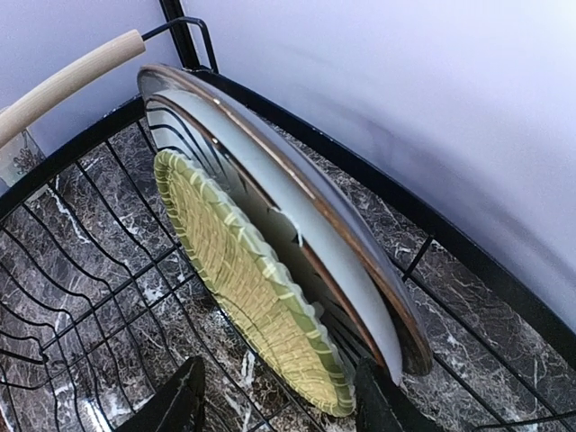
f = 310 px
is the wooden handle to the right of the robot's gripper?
no
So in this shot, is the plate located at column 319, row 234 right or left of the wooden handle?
right
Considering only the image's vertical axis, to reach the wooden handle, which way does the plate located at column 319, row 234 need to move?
up
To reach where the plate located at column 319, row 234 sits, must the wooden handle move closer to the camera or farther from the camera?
closer
